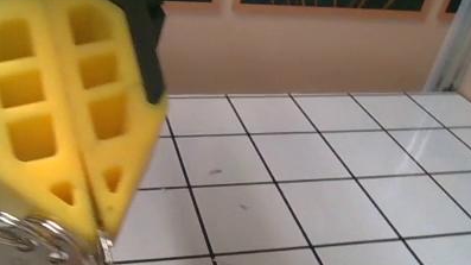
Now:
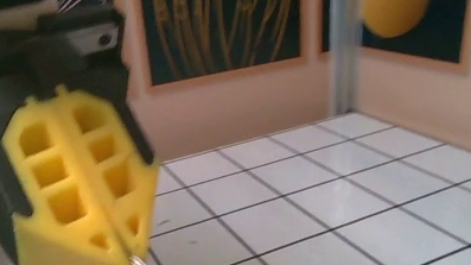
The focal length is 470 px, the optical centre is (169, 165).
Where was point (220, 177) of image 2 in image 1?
[288, 133]
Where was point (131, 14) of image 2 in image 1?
out of view
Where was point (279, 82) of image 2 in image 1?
[383, 35]
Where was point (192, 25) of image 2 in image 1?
out of view
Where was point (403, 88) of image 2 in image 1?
out of view
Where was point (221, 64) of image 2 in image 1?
out of view
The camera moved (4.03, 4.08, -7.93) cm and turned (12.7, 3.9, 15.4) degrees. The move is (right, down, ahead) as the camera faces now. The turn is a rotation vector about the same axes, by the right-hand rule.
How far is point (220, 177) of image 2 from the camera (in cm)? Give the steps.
In image 1: (288, 133)
Lens distortion: small
Without the rotation = (288, 133) rotated by (-12.7, -3.9, -15.4) degrees = (256, 210)
Disparity in x = 256 - 220 = 36 px
Pixels from centre = 256 - 169 = 87 px
Depth = (focal length · move right - pixels from centre · move ahead) / disparity = (470 · 4.03 - 87 · (-7.93)) / 36 = (1894.1 - (-689.91)) / 36 = 2584.01 / 36 = 71.8 cm
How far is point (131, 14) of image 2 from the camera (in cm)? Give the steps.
In image 1: out of view, so can't triangulate
Depth by eye ≈ 76.2 cm
